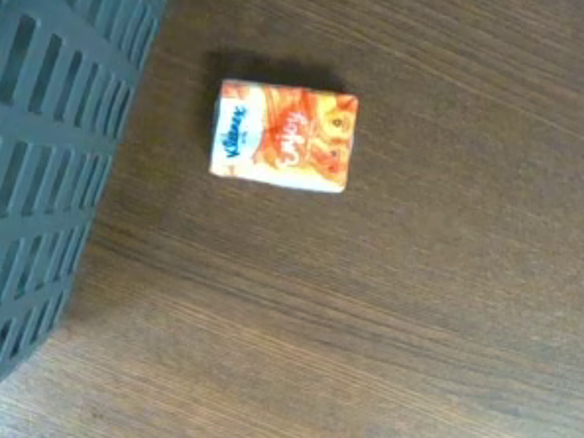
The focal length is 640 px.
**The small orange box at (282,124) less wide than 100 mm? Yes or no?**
yes

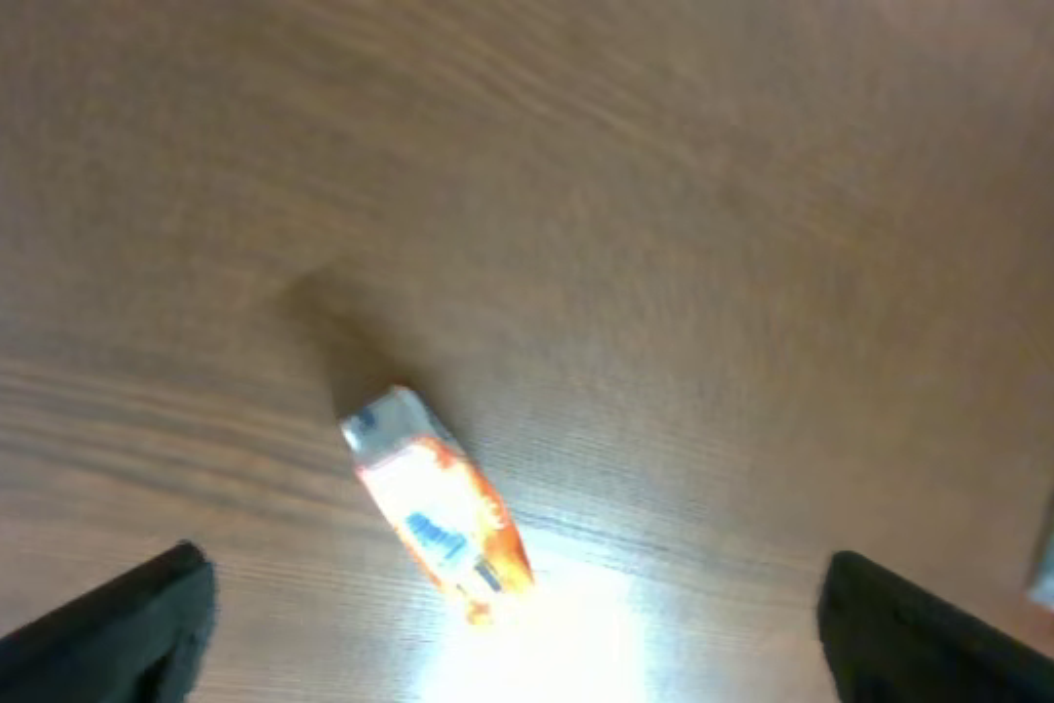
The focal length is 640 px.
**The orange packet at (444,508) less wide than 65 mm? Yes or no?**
yes

